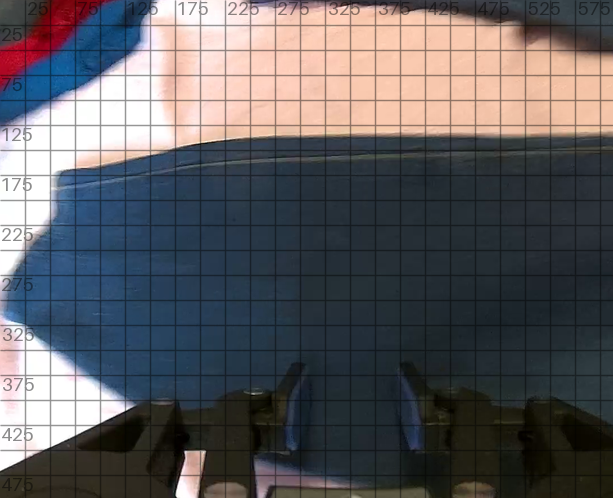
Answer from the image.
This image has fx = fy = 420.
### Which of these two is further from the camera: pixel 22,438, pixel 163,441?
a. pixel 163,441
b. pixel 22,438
b

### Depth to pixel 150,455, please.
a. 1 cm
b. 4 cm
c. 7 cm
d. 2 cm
c

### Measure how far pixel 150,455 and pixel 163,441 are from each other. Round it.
1 cm.

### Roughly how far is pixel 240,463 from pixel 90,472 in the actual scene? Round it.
3 cm.

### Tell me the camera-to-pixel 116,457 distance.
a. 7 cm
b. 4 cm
a

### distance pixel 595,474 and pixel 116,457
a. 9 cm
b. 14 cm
a

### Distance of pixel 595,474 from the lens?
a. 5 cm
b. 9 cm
a

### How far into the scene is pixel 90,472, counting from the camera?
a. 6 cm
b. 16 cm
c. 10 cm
a

